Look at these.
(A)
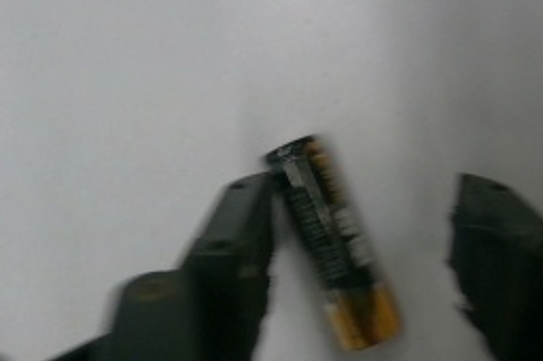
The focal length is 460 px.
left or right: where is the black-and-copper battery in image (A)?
Right.
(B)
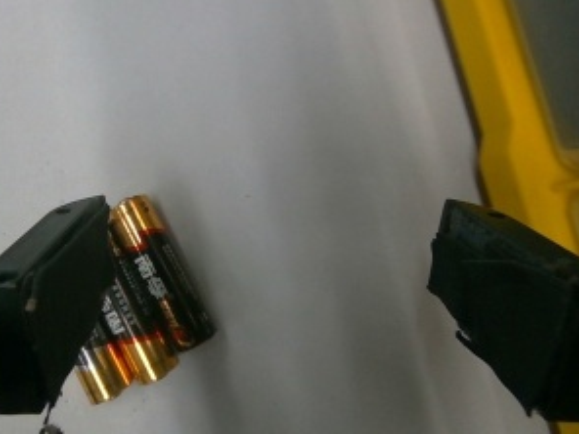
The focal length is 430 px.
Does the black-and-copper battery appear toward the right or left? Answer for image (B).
Left.
